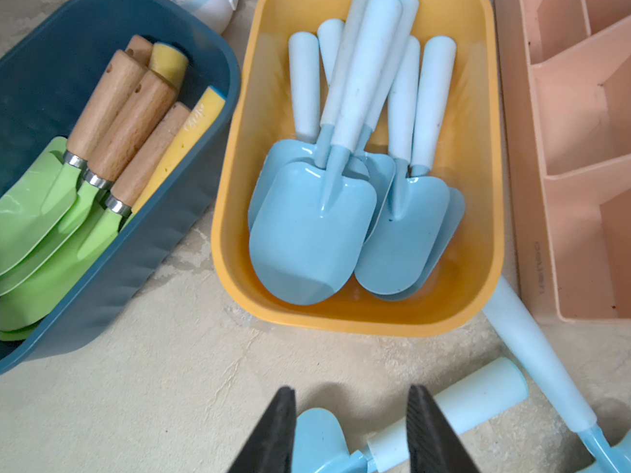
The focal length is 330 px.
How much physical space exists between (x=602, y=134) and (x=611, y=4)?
8.9cm

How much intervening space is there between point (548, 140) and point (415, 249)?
0.13 meters

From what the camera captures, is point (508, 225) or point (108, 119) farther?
point (108, 119)

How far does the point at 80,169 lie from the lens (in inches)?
10.75

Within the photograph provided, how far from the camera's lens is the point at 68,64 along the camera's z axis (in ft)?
0.94

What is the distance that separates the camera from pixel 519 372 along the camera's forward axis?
0.20 metres

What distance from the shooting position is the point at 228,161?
208mm

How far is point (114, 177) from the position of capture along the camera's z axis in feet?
0.87

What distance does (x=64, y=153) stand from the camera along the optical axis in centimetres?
27.1

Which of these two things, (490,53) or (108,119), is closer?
(490,53)

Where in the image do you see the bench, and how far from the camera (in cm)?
[91, 417], 25.1 cm

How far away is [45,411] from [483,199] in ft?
1.08

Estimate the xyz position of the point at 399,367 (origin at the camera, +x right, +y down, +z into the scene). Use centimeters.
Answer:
(6.1, 8.6, 22.8)

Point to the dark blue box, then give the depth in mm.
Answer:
[163,252], 258 mm

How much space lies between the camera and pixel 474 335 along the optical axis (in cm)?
22.5

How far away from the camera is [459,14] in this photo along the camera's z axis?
0.760 feet

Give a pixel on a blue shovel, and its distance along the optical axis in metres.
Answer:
[329,467], 0.198 metres

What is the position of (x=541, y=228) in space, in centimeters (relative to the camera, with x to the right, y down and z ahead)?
(14.6, -0.5, 19.5)

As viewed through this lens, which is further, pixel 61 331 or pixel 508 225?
pixel 508 225

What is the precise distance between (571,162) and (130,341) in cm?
34.2
